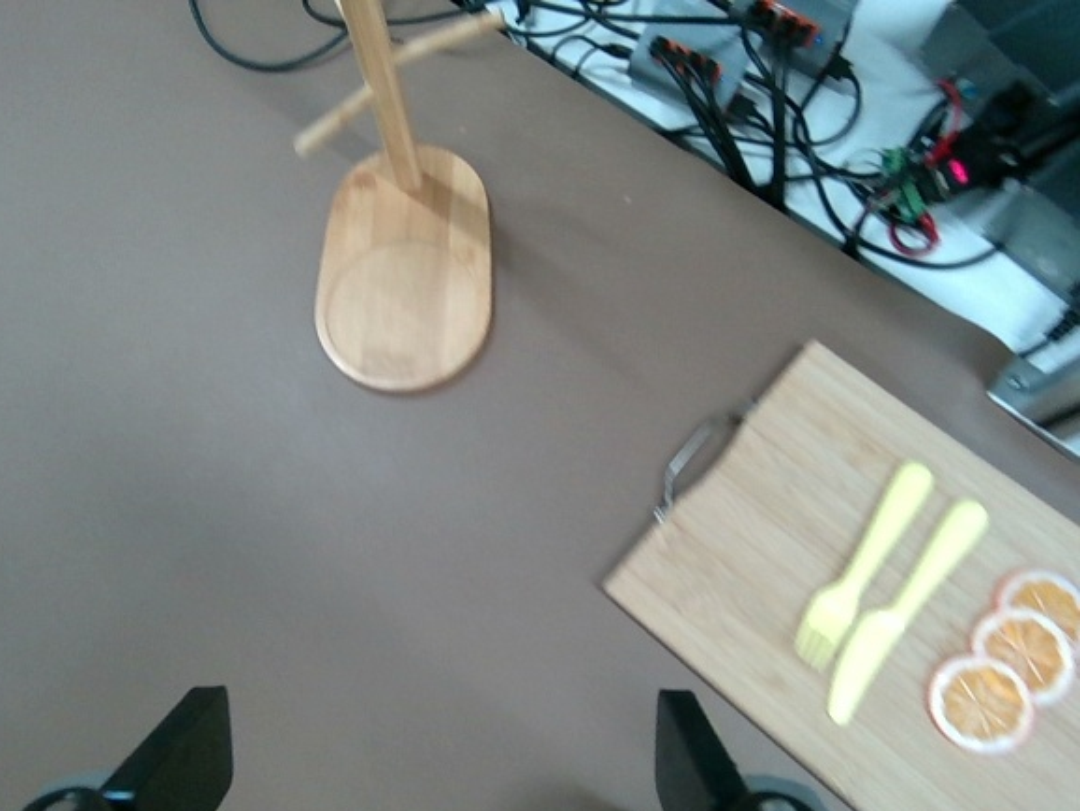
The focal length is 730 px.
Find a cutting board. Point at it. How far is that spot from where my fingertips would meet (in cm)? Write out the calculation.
Where the fingertips would meet: pixel (442, 730), depth ≈ 16.4 cm
Cutting board: pixel (720, 578), depth ≈ 48.2 cm
Forward = object depth - fingertip depth = 48.2 - 16.4 = 31.8 cm
Right of the fingertips ≈ 16.5 cm
Down from the fingertips ≈ 1.9 cm
Straight-line distance = √(forward² + right² + down²) = √(31.8² + 16.5² + 1.9²) = 35.9 cm
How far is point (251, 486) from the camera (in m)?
0.541
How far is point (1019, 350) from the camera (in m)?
0.535
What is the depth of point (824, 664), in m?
0.461
